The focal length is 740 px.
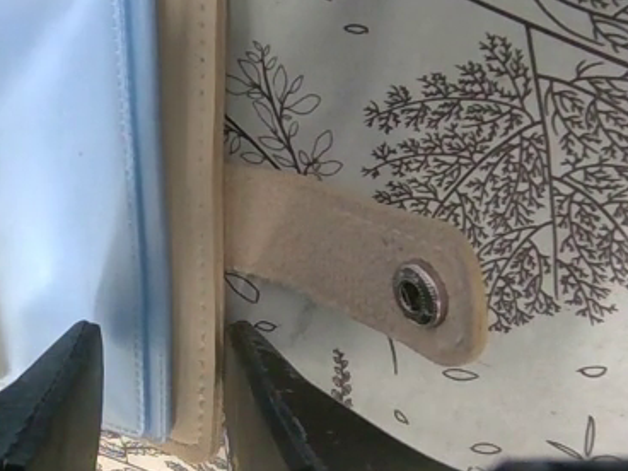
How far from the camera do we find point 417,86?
0.423 ft

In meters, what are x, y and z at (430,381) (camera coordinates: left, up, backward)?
(-0.021, -0.027, -0.144)

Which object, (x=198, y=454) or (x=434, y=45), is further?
(x=198, y=454)

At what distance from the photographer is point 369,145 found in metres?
0.134

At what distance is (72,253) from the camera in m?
0.145

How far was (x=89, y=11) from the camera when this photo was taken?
0.127m

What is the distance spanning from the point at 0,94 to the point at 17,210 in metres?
0.024

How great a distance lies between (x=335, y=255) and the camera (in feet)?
0.441

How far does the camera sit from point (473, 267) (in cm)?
13.4

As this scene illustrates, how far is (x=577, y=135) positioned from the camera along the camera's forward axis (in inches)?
4.95

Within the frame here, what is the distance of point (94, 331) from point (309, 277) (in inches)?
1.60

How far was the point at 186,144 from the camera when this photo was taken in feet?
0.441

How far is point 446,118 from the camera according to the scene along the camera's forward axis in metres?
0.129

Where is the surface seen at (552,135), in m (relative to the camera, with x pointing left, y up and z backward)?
(-0.037, 0.016, -0.127)

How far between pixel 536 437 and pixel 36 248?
0.103m

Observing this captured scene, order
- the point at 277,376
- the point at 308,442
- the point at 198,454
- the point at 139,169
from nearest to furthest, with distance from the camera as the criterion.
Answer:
the point at 308,442, the point at 277,376, the point at 139,169, the point at 198,454

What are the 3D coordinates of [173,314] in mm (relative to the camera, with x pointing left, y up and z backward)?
(28, -16, -145)

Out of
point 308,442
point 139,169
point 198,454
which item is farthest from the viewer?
point 198,454

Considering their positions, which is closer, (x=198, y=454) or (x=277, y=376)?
(x=277, y=376)

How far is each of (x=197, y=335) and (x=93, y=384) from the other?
1.10 inches

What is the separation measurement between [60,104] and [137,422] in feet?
0.222

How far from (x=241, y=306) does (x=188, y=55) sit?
0.166ft
